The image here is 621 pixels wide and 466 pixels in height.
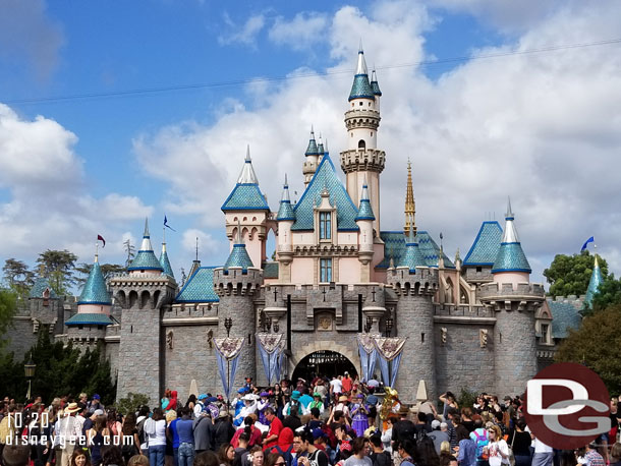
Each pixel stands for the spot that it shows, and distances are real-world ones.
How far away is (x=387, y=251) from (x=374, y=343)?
9.00 metres

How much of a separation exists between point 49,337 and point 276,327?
14.9m

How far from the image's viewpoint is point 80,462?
9.11 m

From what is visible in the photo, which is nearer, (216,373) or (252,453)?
(252,453)

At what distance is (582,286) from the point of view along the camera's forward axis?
72.0 meters

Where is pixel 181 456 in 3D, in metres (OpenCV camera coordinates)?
(-2.22, 3.86, 15.45)

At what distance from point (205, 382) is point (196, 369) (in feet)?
2.70

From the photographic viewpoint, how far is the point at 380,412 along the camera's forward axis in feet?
67.2

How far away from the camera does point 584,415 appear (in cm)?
720

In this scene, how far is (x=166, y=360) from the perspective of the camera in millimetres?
44875

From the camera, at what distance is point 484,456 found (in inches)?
561

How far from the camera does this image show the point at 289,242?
45.4 m

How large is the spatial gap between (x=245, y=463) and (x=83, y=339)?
37231 mm

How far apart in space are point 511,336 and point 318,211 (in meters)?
11.4

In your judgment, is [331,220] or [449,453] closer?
[449,453]

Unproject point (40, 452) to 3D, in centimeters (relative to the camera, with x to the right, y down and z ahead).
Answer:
(-499, 405, 1653)

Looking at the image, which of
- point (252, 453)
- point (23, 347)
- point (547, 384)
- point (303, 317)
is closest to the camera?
point (547, 384)

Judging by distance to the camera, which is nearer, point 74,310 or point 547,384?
point 547,384

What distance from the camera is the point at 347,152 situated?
161ft

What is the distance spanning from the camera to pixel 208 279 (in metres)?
48.8

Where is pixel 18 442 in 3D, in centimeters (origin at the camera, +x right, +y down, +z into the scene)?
(-525, 377, 1612)

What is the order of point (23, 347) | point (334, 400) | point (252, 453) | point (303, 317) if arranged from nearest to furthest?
1. point (252, 453)
2. point (334, 400)
3. point (303, 317)
4. point (23, 347)

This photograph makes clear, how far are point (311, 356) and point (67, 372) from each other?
12.3 metres
